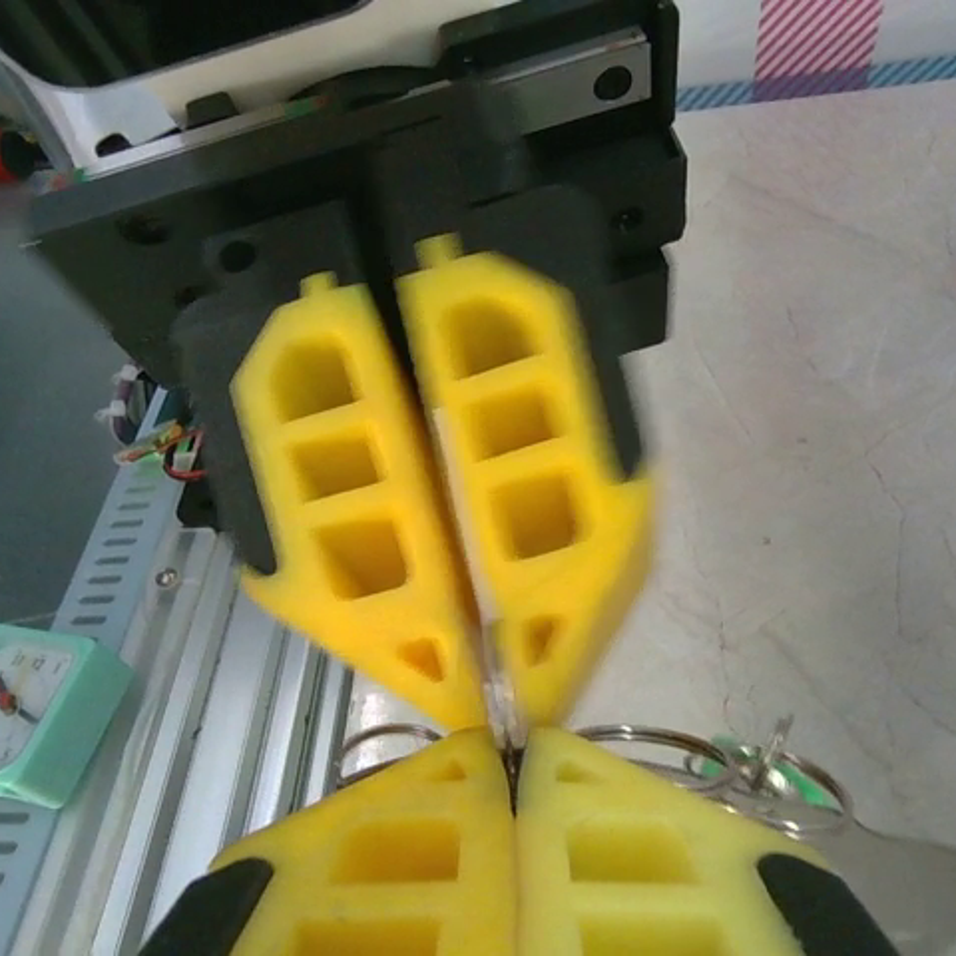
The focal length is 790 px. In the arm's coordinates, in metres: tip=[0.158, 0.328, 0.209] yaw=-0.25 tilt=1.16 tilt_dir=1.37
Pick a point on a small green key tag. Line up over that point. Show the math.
Small green key tag: at (753, 767)
Where the gripper would land: below the picture
Error right in the picture ≈ 0.066 m
Error up in the picture ≈ 0.068 m
Picture right, in the arm's axes = (cos(yaw), sin(yaw)) = (cos(-0.25), sin(-0.25)) = (0.969, -0.247)
Picture up, in the arm's axes = (-sin(yaw), cos(yaw)) = (0.247, 0.969)
Move = error right · picture right + error up · picture up = 0.066 · (0.969, -0.247) + 0.068 · (0.247, 0.969) = (0.081, 0.050) m
New position = tip + move = (0.158, 0.328) + (0.081, 0.050) = (0.239, 0.378) m
Length of the move = √(0.081² + 0.050²) = 0.095 m
Lined up before moving (within 0.02 m)? 0.095 ≥ 0.02, so no
